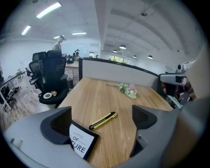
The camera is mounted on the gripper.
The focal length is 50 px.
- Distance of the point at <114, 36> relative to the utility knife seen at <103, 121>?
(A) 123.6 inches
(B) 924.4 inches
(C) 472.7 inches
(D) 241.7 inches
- D
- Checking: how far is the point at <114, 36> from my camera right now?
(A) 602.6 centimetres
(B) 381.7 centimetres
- B
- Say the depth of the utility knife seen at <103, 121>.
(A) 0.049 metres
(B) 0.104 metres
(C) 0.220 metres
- C
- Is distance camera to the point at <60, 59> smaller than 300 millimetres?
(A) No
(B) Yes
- A
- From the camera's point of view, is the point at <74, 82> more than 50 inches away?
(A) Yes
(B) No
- A
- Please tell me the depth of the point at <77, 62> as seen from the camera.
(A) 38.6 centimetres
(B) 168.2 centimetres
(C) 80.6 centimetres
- B
